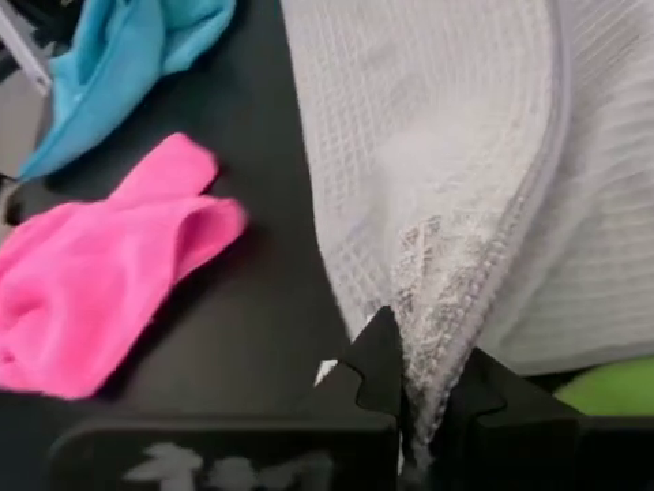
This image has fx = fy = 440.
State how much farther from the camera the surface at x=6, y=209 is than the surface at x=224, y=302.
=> That's about 0.184 m.
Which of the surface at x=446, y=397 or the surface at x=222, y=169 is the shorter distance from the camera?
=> Looks like the surface at x=446, y=397.
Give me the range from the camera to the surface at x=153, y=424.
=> The surface at x=153, y=424 sits about 0.036 m away.
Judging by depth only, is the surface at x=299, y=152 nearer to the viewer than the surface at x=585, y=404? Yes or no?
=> No.
